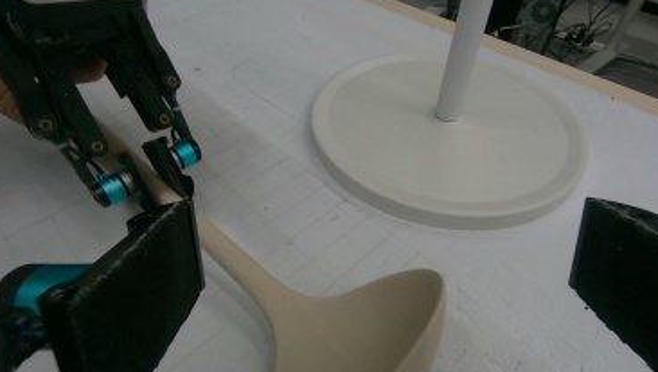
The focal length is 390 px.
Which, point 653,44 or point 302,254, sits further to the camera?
point 653,44

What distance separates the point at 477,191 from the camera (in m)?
0.25

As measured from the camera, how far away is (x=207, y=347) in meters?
0.18

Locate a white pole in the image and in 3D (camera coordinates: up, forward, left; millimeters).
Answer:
(464, 44), at (94, 259, -91)

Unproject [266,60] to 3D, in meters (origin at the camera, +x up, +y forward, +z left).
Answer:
(0.123, 0.389, 0.060)

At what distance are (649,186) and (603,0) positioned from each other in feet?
8.24

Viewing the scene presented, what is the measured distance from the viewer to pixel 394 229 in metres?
0.24

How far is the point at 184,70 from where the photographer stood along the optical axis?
1.223 ft

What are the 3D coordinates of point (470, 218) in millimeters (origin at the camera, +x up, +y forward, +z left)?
(-20, 233, -86)

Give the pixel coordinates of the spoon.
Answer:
[358,340]

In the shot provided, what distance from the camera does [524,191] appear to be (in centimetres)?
24.6

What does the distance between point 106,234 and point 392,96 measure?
22.9 cm

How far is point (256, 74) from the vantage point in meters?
0.37

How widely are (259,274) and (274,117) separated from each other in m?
0.16

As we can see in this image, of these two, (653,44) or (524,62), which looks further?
(653,44)

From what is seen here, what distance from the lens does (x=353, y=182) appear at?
0.26 m

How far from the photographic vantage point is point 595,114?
32.6 cm

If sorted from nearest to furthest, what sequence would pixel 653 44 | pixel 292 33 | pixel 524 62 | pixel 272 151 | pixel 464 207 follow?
pixel 464 207 → pixel 272 151 → pixel 524 62 → pixel 292 33 → pixel 653 44

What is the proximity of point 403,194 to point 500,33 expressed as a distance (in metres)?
1.53
